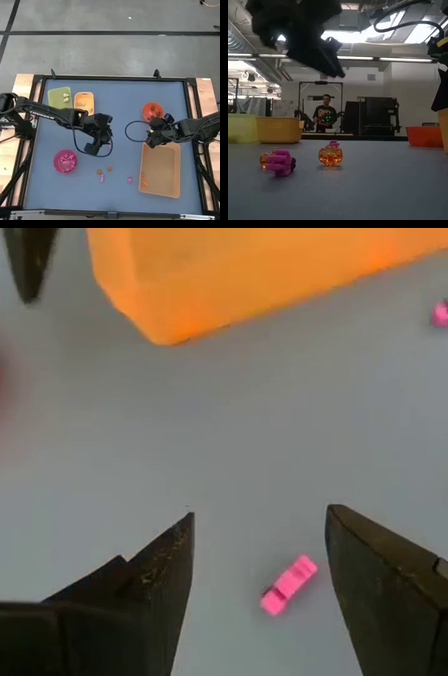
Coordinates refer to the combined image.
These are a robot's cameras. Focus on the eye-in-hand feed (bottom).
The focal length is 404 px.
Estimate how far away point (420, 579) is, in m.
0.066
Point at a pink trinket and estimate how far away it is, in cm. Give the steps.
Pixel: (289, 584)
Opposite edges: (265, 610), (311, 559)
Size in pixels = √((311 − 265)² + (610 − 559)²) = 69 px
Physical size ≈ 3.4 cm
Distance from the camera = focal length × physical size ÷ size in pixels = 404 × 3.4 ÷ 69 = 19.9 cm
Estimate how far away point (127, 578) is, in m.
0.066
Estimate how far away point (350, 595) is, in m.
0.089
